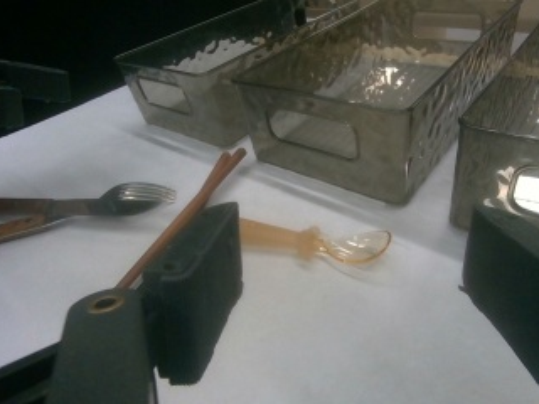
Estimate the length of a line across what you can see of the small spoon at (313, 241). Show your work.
Real size ≈ 2.0 cm
Endpoints: (312, 257), (315, 228)
Size in the image = √((315 − 312)² + (257 − 228)²) = 29 px
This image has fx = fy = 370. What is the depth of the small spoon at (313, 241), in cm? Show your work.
Depth = focal length × real size ÷ size in the image = 370 × 2.0 ÷ 29 = 25.5 cm
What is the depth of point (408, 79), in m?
0.425
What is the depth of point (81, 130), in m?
0.438
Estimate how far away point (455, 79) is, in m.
0.264
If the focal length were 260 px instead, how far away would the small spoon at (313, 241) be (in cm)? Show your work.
Depth = focal length × real size ÷ size in the image = 260 × 2.0 ÷ 29 = 17.9 cm
